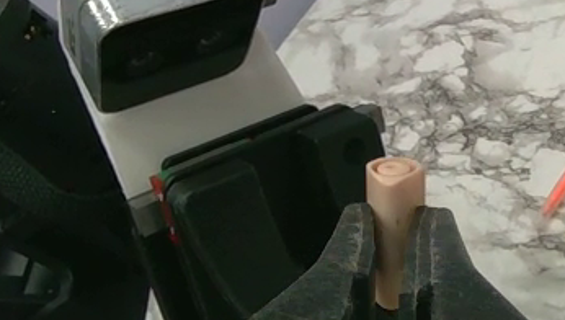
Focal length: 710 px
Operator: Need to know the nearer one: the stubby peach plastic cap at (395, 211) or the spot at pixel (17, 13).
Robot: the stubby peach plastic cap at (395, 211)
Operator: Compute the depth of the spot at pixel (324, 126) in camera coordinates.
Robot: 200 mm
Operator: Ranking the spot at pixel (542, 244) and the spot at pixel (26, 120) by distance from the camera, which comes out farther?
Robot: the spot at pixel (542, 244)
